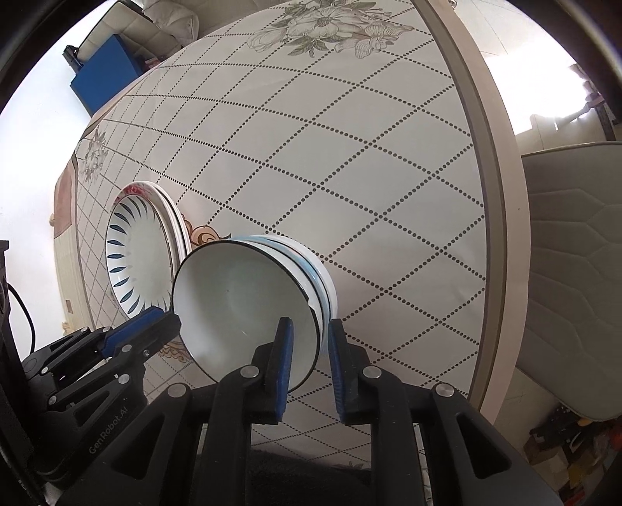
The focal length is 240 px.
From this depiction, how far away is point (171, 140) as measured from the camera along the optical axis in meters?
0.255

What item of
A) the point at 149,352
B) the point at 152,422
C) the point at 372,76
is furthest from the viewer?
the point at 372,76

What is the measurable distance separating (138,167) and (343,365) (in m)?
0.389

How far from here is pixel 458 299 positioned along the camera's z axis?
189mm

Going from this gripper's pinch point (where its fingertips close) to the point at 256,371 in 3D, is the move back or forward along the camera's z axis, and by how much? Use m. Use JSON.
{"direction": "back", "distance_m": 0.050}

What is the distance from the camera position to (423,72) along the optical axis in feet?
0.521

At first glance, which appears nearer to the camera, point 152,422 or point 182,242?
point 152,422

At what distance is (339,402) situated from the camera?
7.2 cm

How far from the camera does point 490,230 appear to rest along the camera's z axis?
170mm

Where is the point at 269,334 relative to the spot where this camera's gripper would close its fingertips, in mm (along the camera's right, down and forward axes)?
(-36, 25, 74)

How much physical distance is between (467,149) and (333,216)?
14.4cm

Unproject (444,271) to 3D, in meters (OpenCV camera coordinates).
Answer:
(0.121, 0.006, 0.190)

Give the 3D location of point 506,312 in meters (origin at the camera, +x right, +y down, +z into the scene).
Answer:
(0.196, 0.047, 0.174)

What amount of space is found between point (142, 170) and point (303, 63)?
0.894 feet

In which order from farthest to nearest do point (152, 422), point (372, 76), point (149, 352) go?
1. point (372, 76)
2. point (149, 352)
3. point (152, 422)

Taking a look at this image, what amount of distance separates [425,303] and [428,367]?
0.071 m

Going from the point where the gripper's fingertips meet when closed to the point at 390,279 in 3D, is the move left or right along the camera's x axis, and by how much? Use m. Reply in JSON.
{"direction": "right", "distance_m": 0.072}

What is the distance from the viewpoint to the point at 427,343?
0.205 meters

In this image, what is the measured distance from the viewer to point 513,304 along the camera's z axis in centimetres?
17.1

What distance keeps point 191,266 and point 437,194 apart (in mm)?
205

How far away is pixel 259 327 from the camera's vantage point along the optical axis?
20.3 centimetres

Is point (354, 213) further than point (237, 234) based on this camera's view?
No

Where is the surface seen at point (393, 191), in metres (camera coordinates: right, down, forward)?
(0.074, -0.064, 0.193)

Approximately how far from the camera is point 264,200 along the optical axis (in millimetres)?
229

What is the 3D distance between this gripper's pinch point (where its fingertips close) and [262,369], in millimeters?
50

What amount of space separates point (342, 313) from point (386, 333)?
48 millimetres
